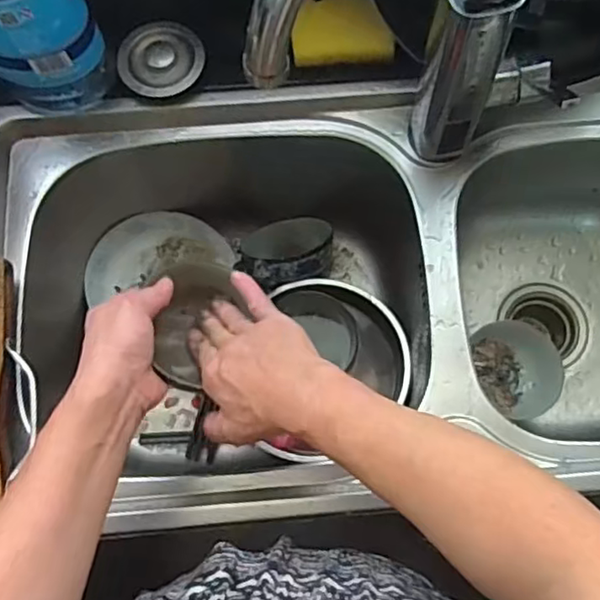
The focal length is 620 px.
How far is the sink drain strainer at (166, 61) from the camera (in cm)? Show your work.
Endpoints: (116, 61), (206, 61)
Real span ≈ 8.9 cm
Span in the image = 206 - 116 = 90 px
Depth = focal length * real span / span in the image = 620 * 8.9 / 90 = 61.3 cm
